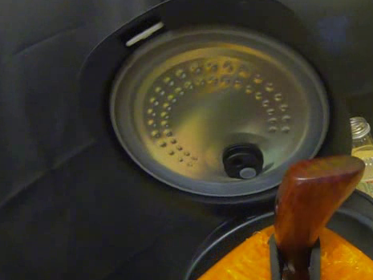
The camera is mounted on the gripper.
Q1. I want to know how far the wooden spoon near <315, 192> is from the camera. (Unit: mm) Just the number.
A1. 83

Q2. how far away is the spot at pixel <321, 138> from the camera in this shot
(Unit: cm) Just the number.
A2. 20.4

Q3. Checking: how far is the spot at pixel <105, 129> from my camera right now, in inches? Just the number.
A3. 9.7

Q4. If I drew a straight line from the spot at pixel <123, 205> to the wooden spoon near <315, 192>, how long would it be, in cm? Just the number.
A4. 80.0

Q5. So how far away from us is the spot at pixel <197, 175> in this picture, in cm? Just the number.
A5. 27.5

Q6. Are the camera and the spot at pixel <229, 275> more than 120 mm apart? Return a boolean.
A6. False

